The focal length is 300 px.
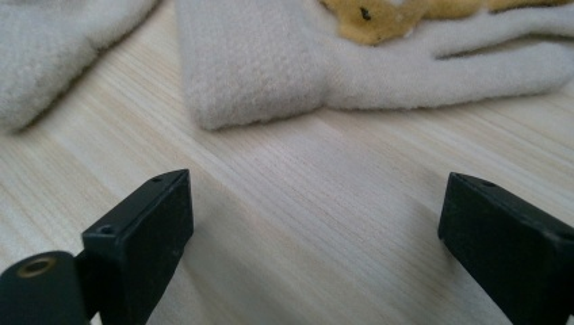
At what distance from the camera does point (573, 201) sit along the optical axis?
0.106 meters

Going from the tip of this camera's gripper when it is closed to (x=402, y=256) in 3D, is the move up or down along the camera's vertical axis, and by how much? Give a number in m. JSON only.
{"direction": "down", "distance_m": 0.025}

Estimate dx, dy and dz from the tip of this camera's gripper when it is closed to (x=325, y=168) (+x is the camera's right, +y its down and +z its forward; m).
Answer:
(0.006, -0.004, 0.000)

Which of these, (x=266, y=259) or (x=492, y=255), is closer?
(x=492, y=255)

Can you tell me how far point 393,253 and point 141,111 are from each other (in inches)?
4.49

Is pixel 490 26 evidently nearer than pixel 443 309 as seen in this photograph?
No

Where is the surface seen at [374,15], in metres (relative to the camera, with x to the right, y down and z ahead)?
(0.038, -0.063, 0.126)

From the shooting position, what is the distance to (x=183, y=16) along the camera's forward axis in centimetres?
12.6

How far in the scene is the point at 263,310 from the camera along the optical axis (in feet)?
0.296

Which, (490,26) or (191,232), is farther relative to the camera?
(490,26)

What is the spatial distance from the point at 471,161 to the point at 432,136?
1.7 centimetres

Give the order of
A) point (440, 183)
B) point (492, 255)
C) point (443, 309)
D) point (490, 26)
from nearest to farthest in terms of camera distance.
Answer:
1. point (492, 255)
2. point (443, 309)
3. point (440, 183)
4. point (490, 26)

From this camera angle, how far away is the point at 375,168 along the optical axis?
0.370ft

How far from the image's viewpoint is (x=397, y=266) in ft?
0.315

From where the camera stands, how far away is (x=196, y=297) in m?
0.092

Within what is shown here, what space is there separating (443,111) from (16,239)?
169 millimetres

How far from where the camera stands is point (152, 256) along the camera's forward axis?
0.218ft

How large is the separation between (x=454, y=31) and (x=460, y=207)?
0.095m

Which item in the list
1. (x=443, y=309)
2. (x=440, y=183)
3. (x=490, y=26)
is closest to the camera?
(x=443, y=309)

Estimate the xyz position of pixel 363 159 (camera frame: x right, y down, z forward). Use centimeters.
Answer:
(3.0, -0.1, 11.5)

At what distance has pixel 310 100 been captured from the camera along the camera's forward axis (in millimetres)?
117

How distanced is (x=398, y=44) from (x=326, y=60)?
3.7cm

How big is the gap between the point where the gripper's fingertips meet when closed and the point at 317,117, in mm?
28

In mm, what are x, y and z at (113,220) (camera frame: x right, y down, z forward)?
(-36, 12, 60)

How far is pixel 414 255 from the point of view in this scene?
0.098 meters

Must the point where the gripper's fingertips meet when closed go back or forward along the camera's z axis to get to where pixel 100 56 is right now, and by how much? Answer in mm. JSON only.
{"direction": "forward", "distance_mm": 28}

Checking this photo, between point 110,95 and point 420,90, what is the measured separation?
5.27 inches
